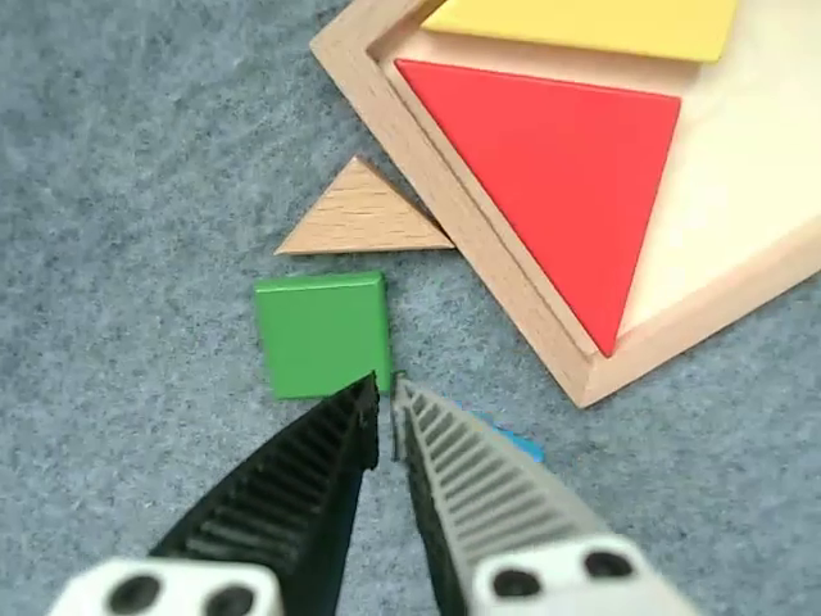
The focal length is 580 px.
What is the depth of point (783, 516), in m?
0.19
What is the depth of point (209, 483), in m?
0.19
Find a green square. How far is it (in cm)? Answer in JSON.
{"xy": [322, 334], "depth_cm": 16.2}
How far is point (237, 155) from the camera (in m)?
0.15
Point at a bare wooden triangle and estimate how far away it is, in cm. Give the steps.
Position in the image: (363, 216)
Edge pixels: (360, 159), (364, 251)
Size in the image = √((364 − 360)² + (251 − 159)²) = 92 px
True size ≈ 2.3 cm
Distance from the camera = focal length × true size / size in the image = 580 × 2.3 / 92 = 14.5 cm
